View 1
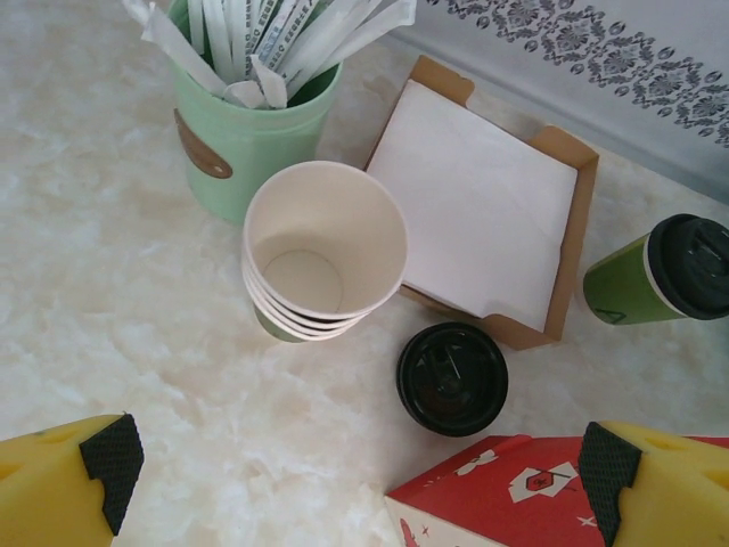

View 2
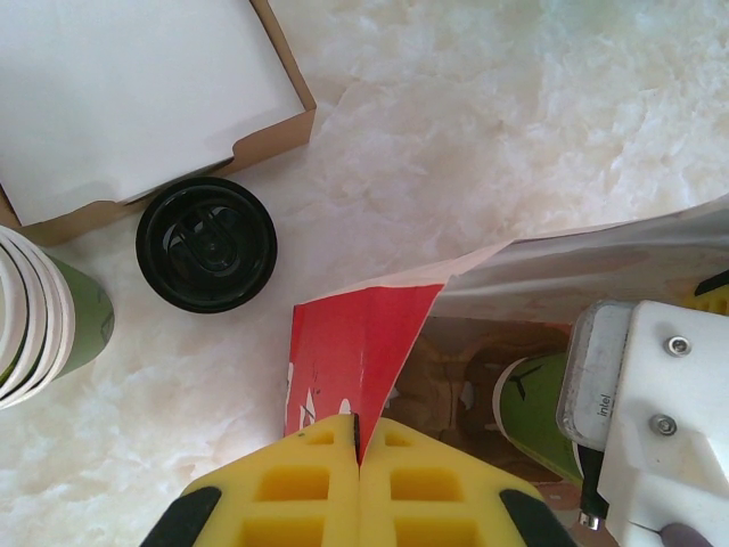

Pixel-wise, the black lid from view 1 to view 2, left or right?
Left
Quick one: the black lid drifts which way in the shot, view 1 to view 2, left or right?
Left
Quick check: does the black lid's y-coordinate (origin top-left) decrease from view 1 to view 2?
Yes
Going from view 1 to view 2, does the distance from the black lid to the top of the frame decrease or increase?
Decrease
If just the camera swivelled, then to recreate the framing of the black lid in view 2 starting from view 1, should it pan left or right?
Right
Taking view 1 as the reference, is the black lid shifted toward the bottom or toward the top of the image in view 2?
Toward the top
